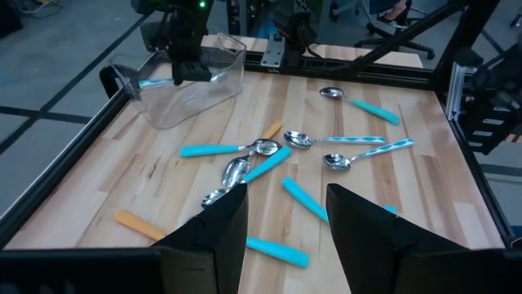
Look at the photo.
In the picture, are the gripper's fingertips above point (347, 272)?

yes

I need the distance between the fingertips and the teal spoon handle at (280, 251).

288 mm

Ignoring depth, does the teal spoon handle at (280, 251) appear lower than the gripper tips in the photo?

yes

